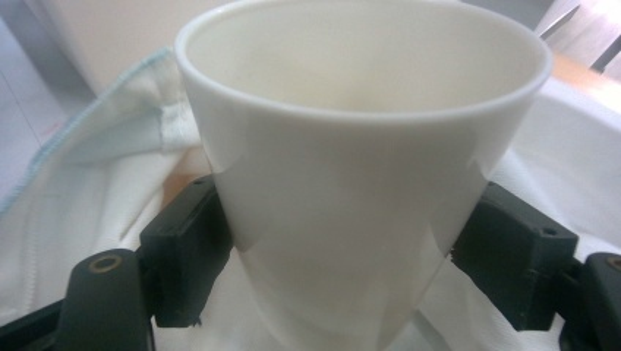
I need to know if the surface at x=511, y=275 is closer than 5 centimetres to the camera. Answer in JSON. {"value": false}
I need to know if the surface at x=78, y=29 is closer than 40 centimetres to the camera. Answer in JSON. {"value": true}
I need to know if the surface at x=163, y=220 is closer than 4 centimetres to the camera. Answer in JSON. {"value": false}
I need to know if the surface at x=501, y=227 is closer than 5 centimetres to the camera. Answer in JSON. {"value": false}
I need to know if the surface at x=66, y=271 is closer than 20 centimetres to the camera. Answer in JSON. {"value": true}
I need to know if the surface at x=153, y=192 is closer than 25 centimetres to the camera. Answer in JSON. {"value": true}
